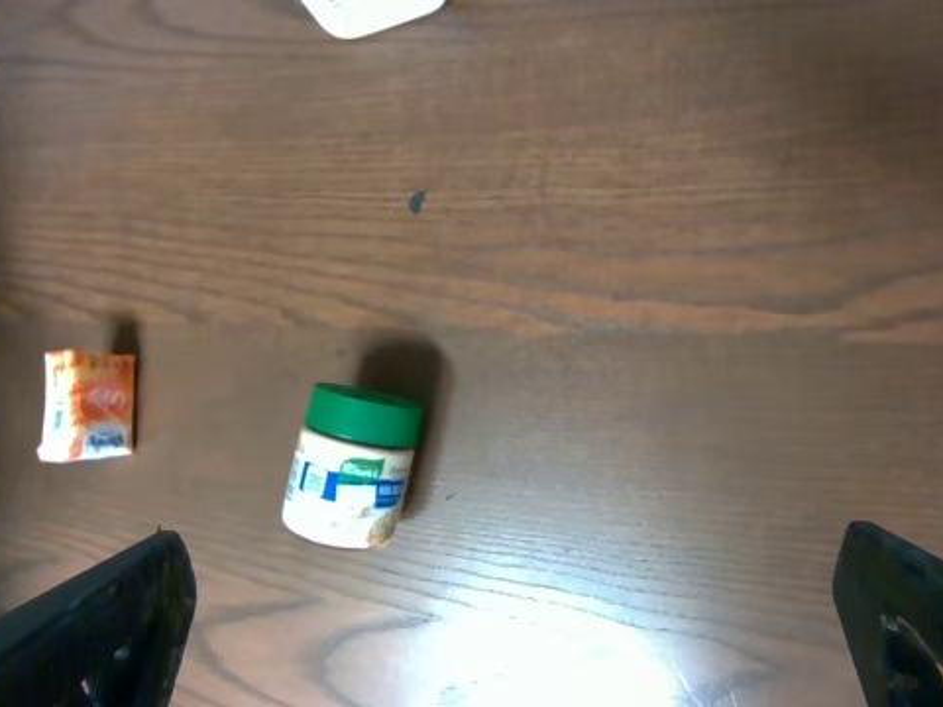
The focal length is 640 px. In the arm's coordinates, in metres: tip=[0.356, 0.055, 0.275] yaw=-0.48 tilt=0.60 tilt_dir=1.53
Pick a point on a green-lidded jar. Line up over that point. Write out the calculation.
Green-lidded jar: pixel (362, 423)
Going straight down, the gripper lands at: (641, 464)
Gap right in the image ≈ -0.146 m
Gap up in the image ≈ 0.022 m
Image right, in the arm's axes = (cos(yaw), sin(yaw)) = (cos(-0.48), sin(-0.48)) = (0.887, -0.462)
Image up, in the arm's axes = (-sin(yaw), cos(yaw)) = (0.462, 0.887)
Move = gap right × image right + gap up × image up = -0.146 × (0.887, -0.462) + 0.022 × (0.462, 0.887) = (-0.119, 0.087) m
New position = tip + move = (0.356, 0.055) + (-0.119, 0.087) = (0.237, 0.142) m
Distance to move = √((-0.119)² + 0.087²) = 0.147 m
Already lined up (within 0.02 m)? 0.147 ≥ 0.02, so no
